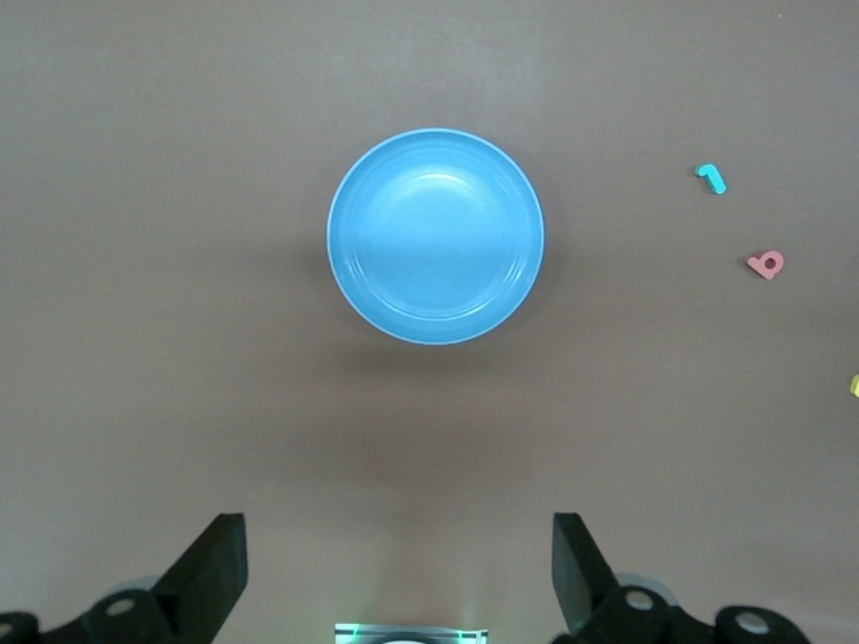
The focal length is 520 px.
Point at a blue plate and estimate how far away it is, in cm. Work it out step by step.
Location: (436, 236)
Edges: (326, 236), (544, 236)
Size in the image = 544 − 326 = 218 px
Actual size ≈ 19.8 cm
Distance from the camera = focal length × actual size / size in the image = 520 × 19.8 / 218 = 47.2 cm
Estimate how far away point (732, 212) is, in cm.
48.9
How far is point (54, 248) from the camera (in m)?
0.497
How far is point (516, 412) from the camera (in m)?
0.554
